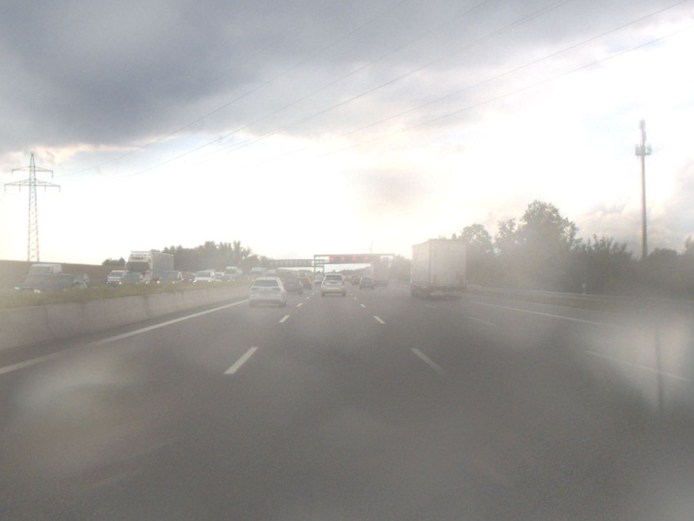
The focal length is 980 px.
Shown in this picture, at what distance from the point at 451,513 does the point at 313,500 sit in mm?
977

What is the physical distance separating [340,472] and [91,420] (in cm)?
381

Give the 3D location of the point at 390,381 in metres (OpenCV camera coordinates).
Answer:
(0.66, 1.74, 14.77)

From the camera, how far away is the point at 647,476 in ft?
25.3

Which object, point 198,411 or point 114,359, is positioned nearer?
point 198,411

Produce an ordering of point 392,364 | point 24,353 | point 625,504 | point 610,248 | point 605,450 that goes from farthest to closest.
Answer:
point 610,248, point 24,353, point 392,364, point 605,450, point 625,504

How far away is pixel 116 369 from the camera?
16409 millimetres

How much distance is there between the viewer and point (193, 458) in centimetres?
835

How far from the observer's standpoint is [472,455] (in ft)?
28.7

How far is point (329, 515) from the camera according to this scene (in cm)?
649

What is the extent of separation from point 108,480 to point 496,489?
9.56 ft

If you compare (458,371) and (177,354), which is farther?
(177,354)

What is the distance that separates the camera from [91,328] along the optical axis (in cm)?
2633

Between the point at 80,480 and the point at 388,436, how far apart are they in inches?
125

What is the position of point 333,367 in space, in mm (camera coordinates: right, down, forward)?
(-243, 1769, 16859)

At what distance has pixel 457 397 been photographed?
1268 centimetres

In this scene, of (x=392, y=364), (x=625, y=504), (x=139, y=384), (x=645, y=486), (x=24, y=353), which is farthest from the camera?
(x=24, y=353)

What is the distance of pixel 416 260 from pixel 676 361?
46.7 meters

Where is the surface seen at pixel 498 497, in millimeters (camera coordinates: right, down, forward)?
(1084, 1611, 6977)

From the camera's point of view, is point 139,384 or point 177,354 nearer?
point 139,384

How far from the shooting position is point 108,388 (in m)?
13.7

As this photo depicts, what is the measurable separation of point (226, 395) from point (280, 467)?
4.90m

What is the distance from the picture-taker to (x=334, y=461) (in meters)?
8.17
